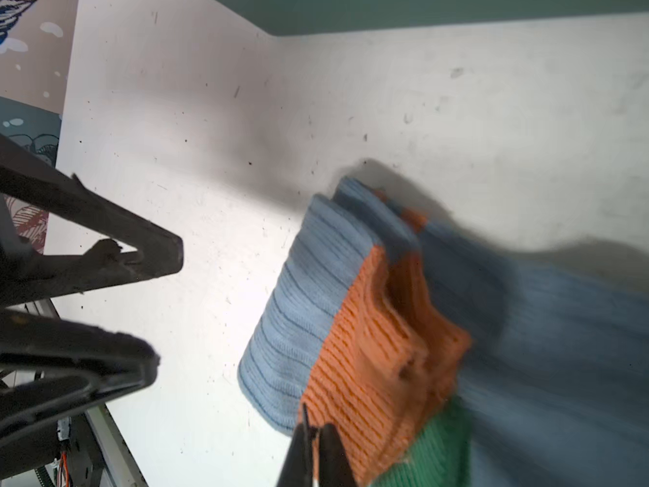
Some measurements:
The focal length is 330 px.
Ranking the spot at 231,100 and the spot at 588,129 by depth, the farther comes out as the spot at 231,100.
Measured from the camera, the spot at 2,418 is 7.8 cm away.
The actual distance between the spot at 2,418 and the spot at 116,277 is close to 5.2 cm.
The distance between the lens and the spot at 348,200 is 12.7 cm.
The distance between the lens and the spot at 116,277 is 12.1 cm.
